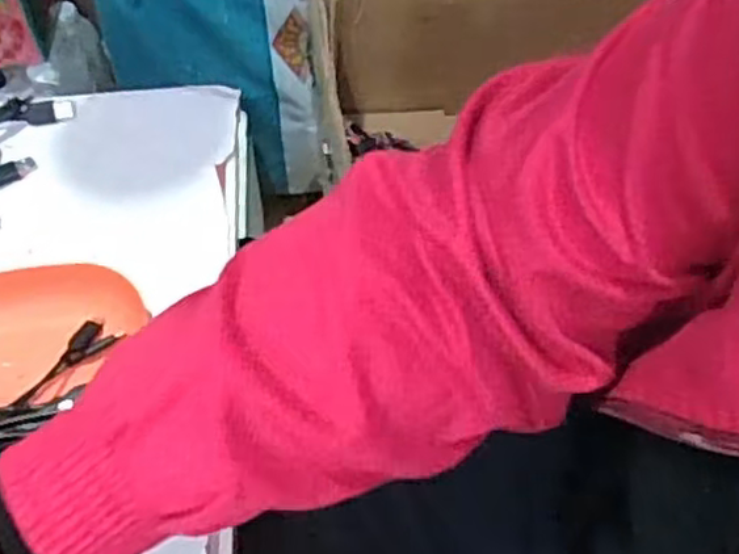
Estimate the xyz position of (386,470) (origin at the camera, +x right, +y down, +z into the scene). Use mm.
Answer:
(6, 81, 394)

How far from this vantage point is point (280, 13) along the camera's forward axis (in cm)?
88.3

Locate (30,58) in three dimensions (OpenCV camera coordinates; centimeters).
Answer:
(-40.9, -26.3, 101.6)

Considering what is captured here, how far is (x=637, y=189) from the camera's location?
0.30 meters

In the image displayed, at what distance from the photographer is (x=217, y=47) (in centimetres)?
90.4

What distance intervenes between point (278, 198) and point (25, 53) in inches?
14.10

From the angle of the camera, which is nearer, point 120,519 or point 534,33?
point 120,519

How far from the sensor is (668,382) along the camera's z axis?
32.1 centimetres

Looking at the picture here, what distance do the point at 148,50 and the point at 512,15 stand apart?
37.2cm

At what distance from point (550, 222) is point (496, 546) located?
0.887 ft

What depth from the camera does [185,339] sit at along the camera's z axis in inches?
14.32

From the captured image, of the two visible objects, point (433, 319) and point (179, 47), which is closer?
point (433, 319)

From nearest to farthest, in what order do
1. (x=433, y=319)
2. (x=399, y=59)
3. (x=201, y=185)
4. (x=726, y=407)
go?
(x=726, y=407), (x=433, y=319), (x=201, y=185), (x=399, y=59)

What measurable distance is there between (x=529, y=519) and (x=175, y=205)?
0.28m

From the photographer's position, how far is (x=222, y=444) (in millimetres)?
343

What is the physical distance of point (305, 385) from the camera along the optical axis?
35.5cm

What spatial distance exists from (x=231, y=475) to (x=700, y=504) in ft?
0.53

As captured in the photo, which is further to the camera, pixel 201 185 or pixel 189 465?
pixel 201 185

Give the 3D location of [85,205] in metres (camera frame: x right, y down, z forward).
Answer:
(-0.186, -0.047, 0.566)

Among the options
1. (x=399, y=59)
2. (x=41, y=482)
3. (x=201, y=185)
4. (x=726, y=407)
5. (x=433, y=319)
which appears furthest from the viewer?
(x=399, y=59)

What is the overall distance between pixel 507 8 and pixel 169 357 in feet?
2.09

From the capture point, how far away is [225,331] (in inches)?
14.27

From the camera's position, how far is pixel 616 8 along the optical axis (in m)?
0.88
